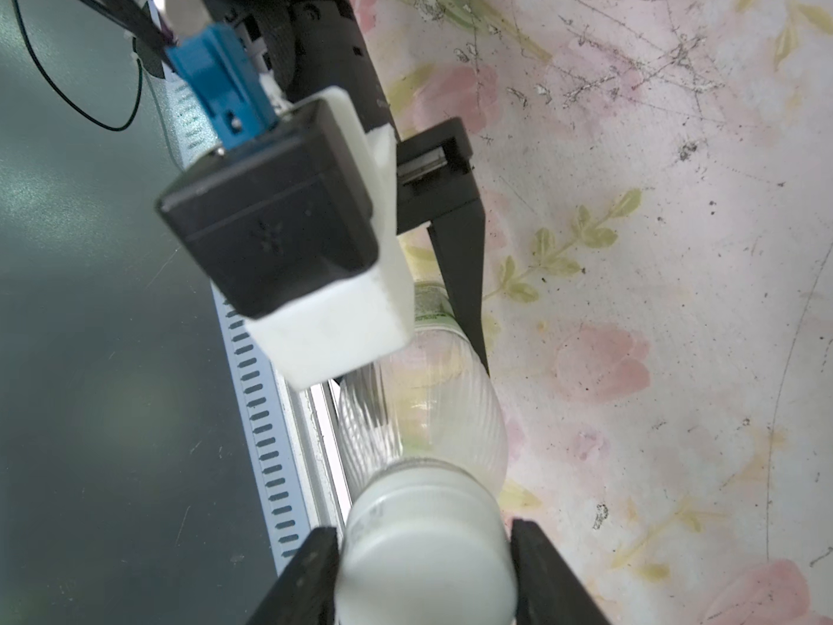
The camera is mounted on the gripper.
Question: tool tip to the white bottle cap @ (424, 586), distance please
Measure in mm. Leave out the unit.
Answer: 15

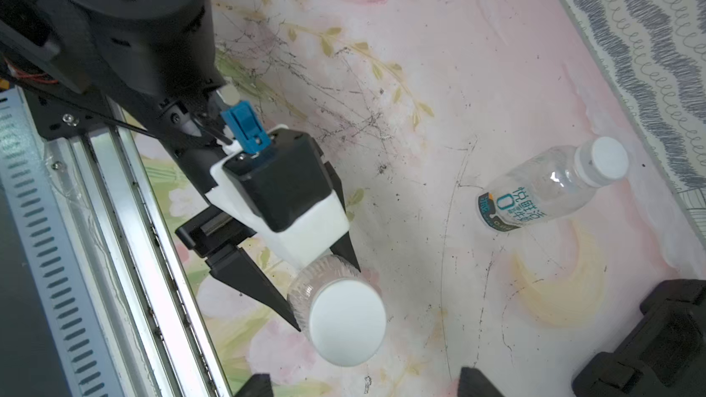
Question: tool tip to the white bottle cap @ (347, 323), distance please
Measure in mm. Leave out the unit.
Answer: 45

